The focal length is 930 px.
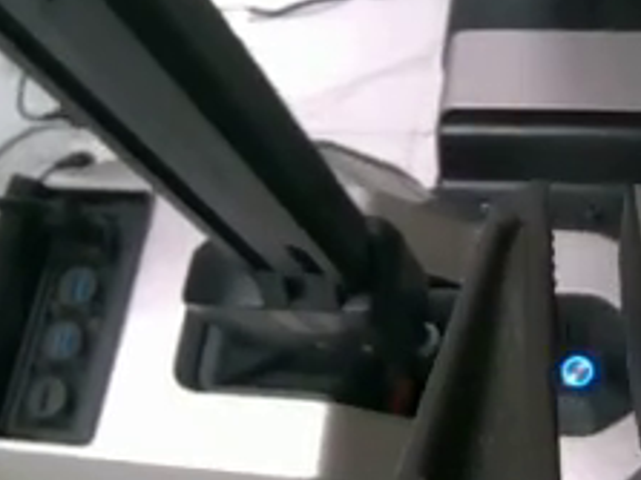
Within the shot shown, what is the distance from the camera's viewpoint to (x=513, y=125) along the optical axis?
496 millimetres

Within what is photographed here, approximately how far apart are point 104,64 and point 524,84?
314 mm

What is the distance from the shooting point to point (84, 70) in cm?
23.6

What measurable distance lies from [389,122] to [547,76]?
93.0 cm

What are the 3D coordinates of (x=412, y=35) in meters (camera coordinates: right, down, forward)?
(0.148, -0.320, 1.462)

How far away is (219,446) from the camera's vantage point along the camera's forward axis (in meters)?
0.436

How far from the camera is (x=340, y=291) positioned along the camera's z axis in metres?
0.350

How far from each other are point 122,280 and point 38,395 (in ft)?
0.218

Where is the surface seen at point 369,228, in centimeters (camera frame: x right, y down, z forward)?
(1.9, -0.4, 34.8)

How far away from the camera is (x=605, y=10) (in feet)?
1.636

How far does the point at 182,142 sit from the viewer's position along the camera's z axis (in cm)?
26.0

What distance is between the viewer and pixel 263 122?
25.8cm

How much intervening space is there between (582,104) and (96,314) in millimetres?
268

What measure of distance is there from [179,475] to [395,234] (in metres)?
0.163

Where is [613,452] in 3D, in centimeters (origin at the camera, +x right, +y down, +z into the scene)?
(13.7, 10.0, 42.1)

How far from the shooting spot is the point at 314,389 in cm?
43.5

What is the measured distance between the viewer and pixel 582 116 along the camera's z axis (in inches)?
18.92

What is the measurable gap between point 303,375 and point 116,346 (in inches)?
3.89
